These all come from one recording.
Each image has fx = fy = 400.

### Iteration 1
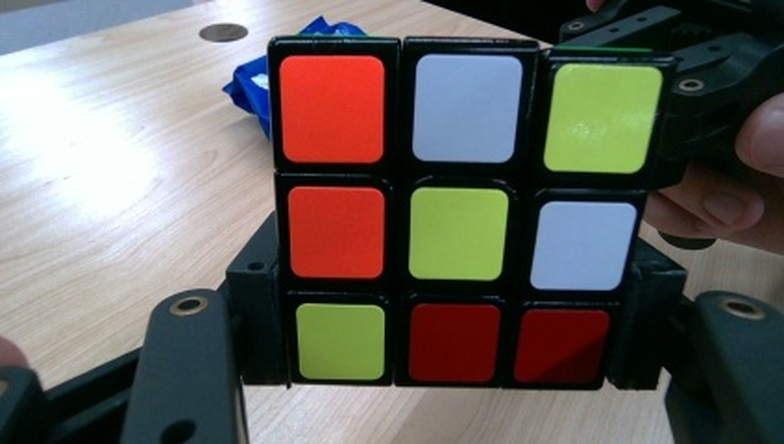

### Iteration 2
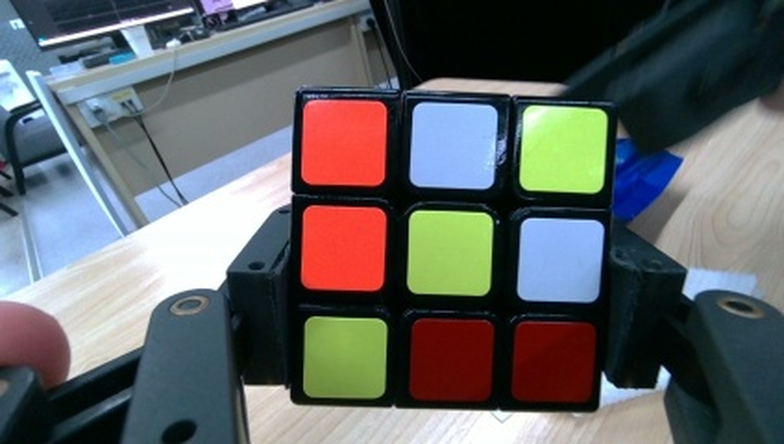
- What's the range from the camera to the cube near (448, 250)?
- The cube near (448, 250) sits about 7.7 centimeters away.

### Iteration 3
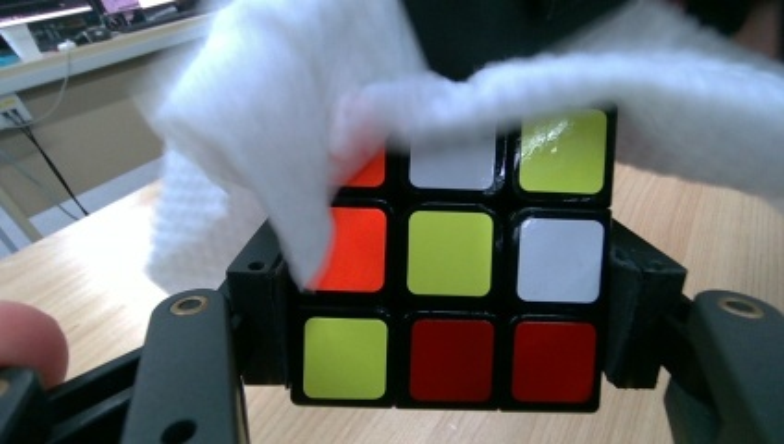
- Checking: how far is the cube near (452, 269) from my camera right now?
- Somewhere near 7.7 centimeters.
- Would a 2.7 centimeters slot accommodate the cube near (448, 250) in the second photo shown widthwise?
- No.
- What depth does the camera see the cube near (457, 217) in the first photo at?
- Estimated at 6.8 centimeters.
